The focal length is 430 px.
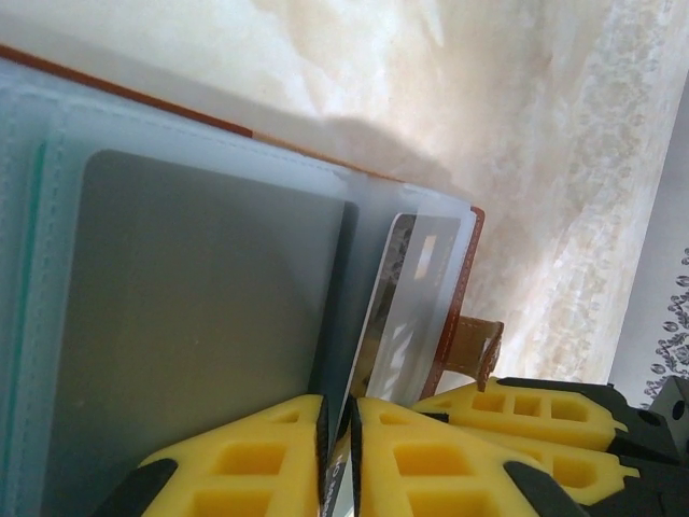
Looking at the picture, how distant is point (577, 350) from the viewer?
1.152 feet

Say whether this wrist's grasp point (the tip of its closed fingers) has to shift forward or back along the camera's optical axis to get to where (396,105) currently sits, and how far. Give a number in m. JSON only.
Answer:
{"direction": "forward", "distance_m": 0.018}

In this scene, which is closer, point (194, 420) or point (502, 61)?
point (194, 420)

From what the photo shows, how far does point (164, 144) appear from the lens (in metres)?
0.06

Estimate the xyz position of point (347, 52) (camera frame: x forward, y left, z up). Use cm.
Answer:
(9.5, -0.2, 4.7)

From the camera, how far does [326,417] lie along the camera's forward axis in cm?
8.9

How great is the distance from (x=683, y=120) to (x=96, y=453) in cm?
60.4

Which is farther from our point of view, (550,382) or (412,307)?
(550,382)

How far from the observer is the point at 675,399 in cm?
13.5

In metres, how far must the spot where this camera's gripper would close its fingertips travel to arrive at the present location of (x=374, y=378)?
0.01

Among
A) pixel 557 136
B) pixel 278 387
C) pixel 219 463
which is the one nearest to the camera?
pixel 219 463

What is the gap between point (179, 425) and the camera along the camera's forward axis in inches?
2.82

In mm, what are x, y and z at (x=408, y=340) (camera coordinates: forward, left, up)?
(118, -20, -22)

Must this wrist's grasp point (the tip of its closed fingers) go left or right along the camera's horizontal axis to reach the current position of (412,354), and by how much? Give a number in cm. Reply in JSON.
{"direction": "right", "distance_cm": 2.1}

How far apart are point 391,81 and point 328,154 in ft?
0.09

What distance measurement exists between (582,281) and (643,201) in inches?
6.90

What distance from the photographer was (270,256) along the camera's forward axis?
0.263ft

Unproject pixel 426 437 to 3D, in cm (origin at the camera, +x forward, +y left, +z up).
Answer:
(7.1, -1.5, -3.0)

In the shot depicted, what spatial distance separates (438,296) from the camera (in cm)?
12.7

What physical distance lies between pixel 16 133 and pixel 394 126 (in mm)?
85

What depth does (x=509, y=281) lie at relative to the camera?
20.1cm

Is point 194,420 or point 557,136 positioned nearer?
point 194,420

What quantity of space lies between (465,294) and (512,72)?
8.5 cm

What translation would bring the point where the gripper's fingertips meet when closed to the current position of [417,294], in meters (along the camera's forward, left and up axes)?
(0.019, -0.020, 0.026)

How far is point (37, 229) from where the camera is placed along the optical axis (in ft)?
0.17

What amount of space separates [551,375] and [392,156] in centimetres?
26.3

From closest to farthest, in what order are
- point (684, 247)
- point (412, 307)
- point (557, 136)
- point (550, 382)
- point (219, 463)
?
point (219, 463)
point (412, 307)
point (550, 382)
point (557, 136)
point (684, 247)
